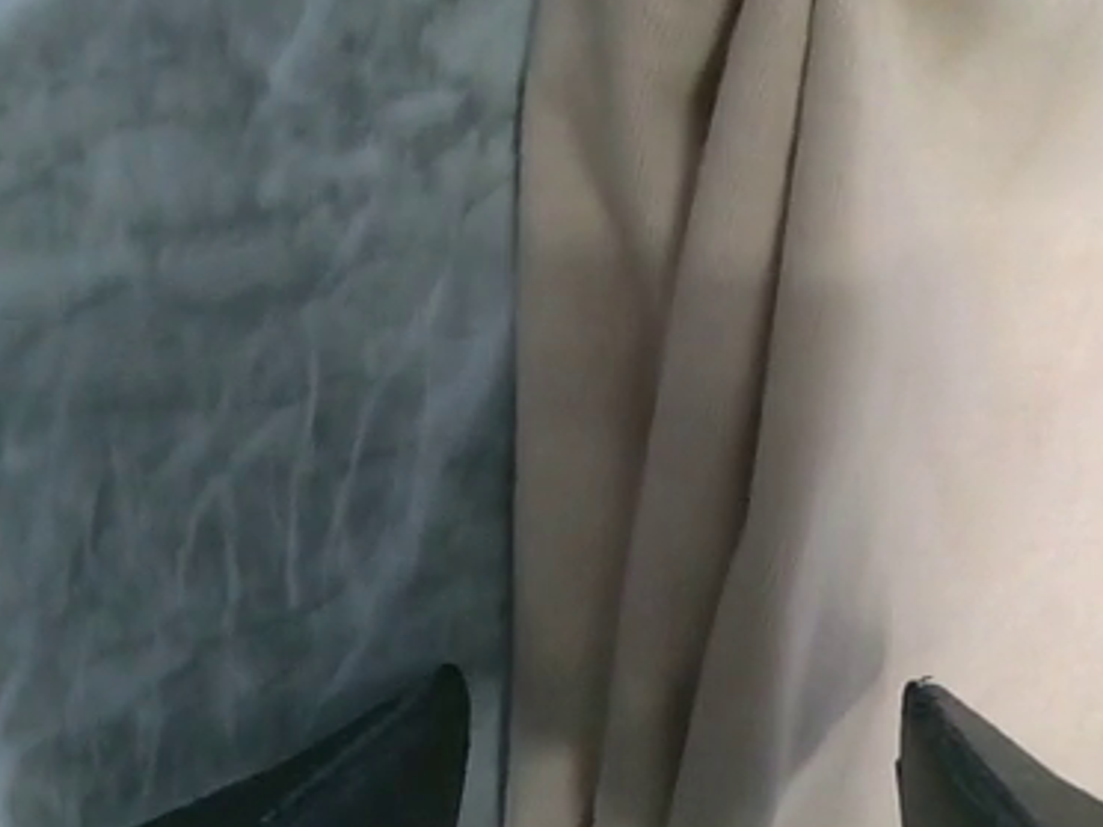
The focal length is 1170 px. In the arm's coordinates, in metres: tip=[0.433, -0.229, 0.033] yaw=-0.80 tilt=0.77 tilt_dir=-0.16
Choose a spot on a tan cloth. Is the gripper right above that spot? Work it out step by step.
Tan cloth: pixel (1060, 247)
Spot straight below the gripper: (676, 702)
Offset right in the picture ~ 0.056 m
Offset up in the picture ~ 0.053 m
Picture right, in the arm's axes = (cos(yaw), sin(yaw)) = (cos(-0.80), sin(-0.80)) = (0.697, -0.717)
Picture up, in the arm's axes = (-sin(yaw), cos(yaw)) = (0.717, 0.697)
Move = offset right * picture right + offset up * picture up = 0.056 * (0.697, -0.717) + 0.053 * (0.717, 0.697) = (0.077, -0.003) m
Goal = tip + move = (0.433, -0.229) + (0.077, -0.003) = (0.510, -0.232) m
Length of the move = sqrt(0.077**2 + (-0.003)**2) = 0.077 m
Lined up (within 0.02 m)? 0.077 >= 0.02, so no
